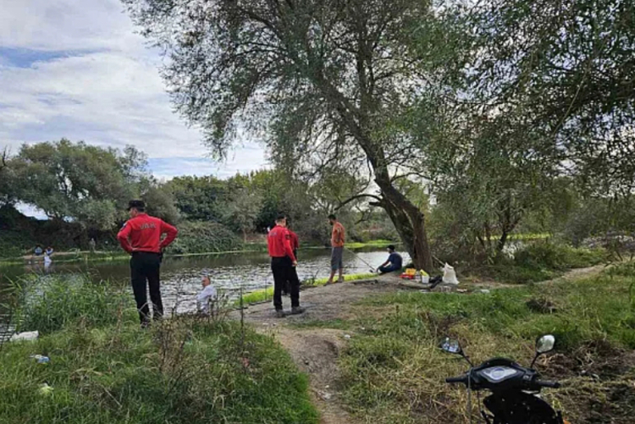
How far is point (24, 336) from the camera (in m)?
5.414
